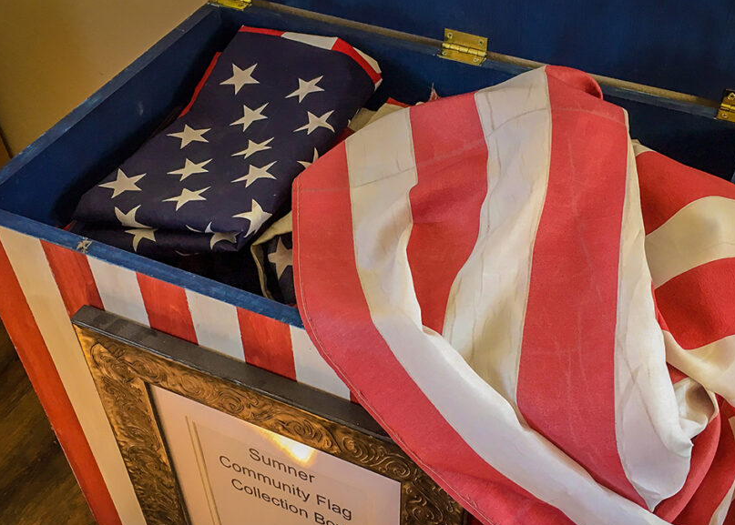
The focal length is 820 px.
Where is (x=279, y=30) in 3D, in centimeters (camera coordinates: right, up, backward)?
(-13, 35, -123)

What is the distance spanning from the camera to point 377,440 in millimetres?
876

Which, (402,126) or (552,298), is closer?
(552,298)

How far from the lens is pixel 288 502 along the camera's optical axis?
1.08 m

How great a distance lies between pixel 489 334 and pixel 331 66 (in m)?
0.52

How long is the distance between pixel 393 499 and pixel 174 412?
303 millimetres

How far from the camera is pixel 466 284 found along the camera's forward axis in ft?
2.50

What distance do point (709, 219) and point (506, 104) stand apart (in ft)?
0.79

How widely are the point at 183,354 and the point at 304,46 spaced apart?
1.56 feet

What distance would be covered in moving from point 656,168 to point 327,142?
0.40m

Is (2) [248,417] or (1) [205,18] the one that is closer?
(2) [248,417]

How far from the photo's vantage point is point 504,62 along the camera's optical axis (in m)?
1.14

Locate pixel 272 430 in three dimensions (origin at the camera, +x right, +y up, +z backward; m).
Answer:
(-0.11, -0.20, -0.96)

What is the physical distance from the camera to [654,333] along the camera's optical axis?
685 mm

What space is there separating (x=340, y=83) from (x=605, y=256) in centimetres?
50

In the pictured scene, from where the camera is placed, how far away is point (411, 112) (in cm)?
93

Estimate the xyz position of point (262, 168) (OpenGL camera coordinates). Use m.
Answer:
(-0.13, 0.11, -0.99)

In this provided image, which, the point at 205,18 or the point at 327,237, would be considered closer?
the point at 327,237

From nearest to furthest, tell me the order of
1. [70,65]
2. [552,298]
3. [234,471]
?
[552,298] → [234,471] → [70,65]

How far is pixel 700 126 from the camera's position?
1.04 metres

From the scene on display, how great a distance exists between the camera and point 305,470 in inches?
39.4

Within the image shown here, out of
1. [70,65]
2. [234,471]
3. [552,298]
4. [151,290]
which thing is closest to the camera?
[552,298]

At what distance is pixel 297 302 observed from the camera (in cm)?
79
